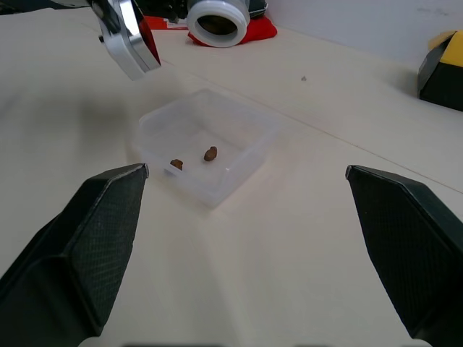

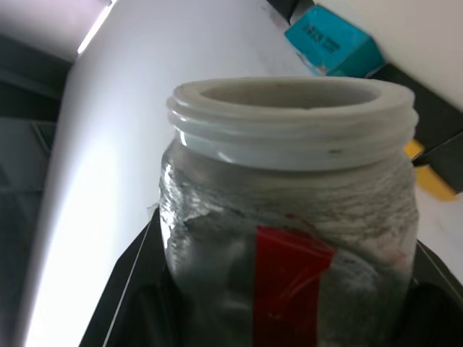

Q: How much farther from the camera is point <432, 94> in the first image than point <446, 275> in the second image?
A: 430 millimetres
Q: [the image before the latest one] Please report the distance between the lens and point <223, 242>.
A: 229 millimetres
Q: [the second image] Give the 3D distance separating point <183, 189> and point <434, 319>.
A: 62 millimetres
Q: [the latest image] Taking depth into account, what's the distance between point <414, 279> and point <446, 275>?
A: 8 millimetres
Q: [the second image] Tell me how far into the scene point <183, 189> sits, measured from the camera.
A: 63 millimetres
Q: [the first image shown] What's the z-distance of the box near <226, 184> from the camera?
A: 279 millimetres
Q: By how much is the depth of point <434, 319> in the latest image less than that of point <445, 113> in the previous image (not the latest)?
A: 403 millimetres
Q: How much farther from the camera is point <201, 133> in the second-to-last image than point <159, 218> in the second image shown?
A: 270 millimetres
